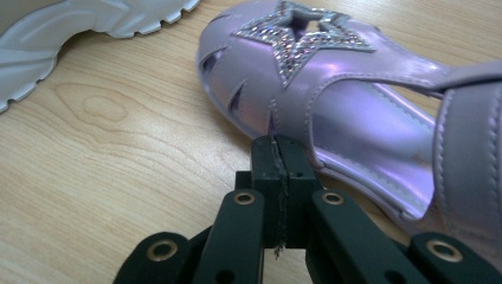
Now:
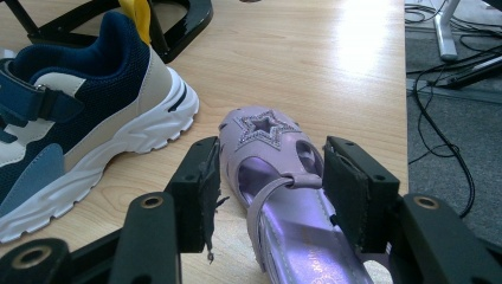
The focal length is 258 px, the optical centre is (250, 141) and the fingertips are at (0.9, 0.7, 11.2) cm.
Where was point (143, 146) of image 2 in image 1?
[122, 25]
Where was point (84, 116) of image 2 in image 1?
out of view
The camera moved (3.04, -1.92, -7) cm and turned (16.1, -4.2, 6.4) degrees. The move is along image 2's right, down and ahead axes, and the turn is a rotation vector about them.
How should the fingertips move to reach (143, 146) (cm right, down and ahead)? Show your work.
Same point in image 1: (122, 25)
Lens distortion: small
Without the rotation = (122, 25) rotated by (-16.1, 4.2, -6.4) degrees = (146, 118)
Parallax in y = 118 - 146 = -28 px
Pixels from centre = 118 - 141 = -23 px
Depth = (focal length * move down - pixels from centre * move ahead) / parallax = (258 * (-1.92) - (-23) * (-7)) / (-28) = (-495.36 - 161) / (-28) = -656.36 / (-28) = 23.4 cm
Right of the camera = (x - centre x) * depth / focal length = (143 - 250) * 23.4 / 258 = -9.7 cm
Down from the camera = (y - centre y) * depth / focal length = (146 - 141) * 23.4 / 258 = 0.5 cm
Offset = (right, down, depth) - fingertips = (-9.7, 0.5, 23.4) - (0.9, 0.7, 11.2) = (-10.6, -0.2, 12.2) cm
Between the fingers? no
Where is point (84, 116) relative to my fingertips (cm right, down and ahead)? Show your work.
Same point in image 1: out of view, so can't triangulate
Estimated depth ≈ 18.5 cm
Right of the camera = (x - centre x) * depth / focal length = (84 - 250) * 18.5 / 258 = -11.9 cm
Down from the camera = (y - centre y) * depth / focal length = (116 - 141) * 18.5 / 258 = -1.8 cm
Offset = (right, down, depth) - fingertips = (-11.9, -1.8, 18.5) - (0.9, 0.7, 11.2) = (-12.8, -2.5, 7.3) cm
Between the fingers? no
